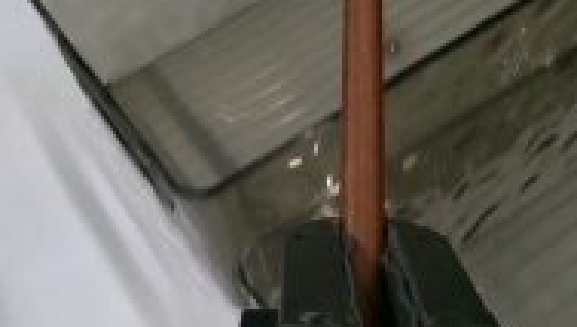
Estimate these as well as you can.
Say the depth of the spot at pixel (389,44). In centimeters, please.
~31.9 cm
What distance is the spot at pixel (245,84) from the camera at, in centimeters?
~31.8 cm
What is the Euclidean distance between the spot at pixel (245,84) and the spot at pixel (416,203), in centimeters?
~13.6 cm
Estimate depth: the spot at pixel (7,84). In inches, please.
~13.8 in
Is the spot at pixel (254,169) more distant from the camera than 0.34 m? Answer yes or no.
No
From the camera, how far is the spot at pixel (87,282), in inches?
~10.5 in
